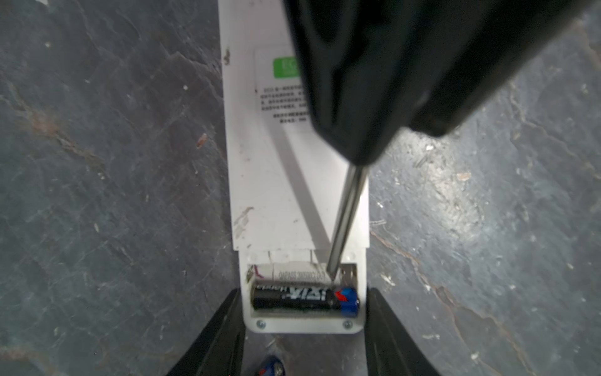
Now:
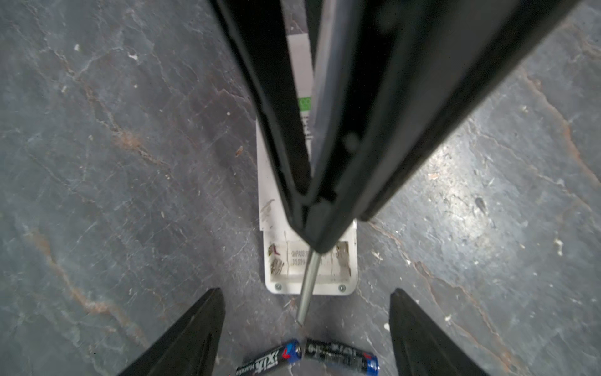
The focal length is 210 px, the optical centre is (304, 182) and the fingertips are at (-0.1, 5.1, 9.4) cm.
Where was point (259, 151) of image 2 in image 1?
[230, 140]
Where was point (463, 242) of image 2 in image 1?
[497, 261]
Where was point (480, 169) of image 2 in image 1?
[523, 167]
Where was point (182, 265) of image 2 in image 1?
[128, 295]
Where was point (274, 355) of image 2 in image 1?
out of view
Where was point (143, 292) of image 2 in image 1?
[74, 331]
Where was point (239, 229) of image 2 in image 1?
[204, 248]
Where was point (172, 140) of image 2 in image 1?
[106, 124]
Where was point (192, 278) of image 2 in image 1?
[141, 312]
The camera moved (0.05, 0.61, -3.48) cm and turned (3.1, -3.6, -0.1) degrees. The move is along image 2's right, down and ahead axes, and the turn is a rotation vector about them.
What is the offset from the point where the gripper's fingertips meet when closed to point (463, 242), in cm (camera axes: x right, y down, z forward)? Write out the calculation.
Same point in image 1: (497, 261)
Lens distortion: small
Without the rotation = (497, 261) rotated by (-3.1, 3.6, 0.1) degrees = (528, 280)
Shift in x = 528 - 463 = 65 px
Pixels from centre = 528 - 304 = 224 px
Depth = (focal length * move right - pixels from centre * move ahead) / shift = (210 * 0.05 - 224 * (-3.48)) / 65 = (10.5 - (-779.52)) / 65 = 790.02 / 65 = 12.2 cm
Right of the camera: about 9.2 cm
Down from the camera: about 3.3 cm
From the fingertips = (right, down, depth) - fingertips = (9.2, 3.3, 12.2) - (-0.1, 5.1, 9.4) = (9.3, -1.8, 2.8) cm
Between the fingers? no
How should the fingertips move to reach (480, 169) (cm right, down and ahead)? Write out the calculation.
Same point in image 1: (523, 167)
Lens distortion: small
Without the rotation = (523, 167) rotated by (-3.1, 3.6, 0.1) degrees = (552, 178)
Shift in x = 552 - 480 = 72 px
Pixels from centre = 552 - 304 = 248 px
Depth = (focal length * move right - pixels from centre * move ahead) / shift = (210 * 0.05 - 248 * (-3.48)) / 72 = (10.5 - (-863.04)) / 72 = 873.54 / 72 = 12.1 cm
Right of the camera = (x - centre x) * depth / focal length = (480 - 304) * 12.1 / 210 = 10.1 cm
Down from the camera = (y - centre y) * depth / focal length = (169 - 182) * 12.1 / 210 = -0.7 cm
From the fingertips = (right, down, depth) - fingertips = (10.1, -0.7, 12.1) - (-0.1, 5.1, 9.4) = (10.2, -5.8, 2.7) cm
Between the fingers? no
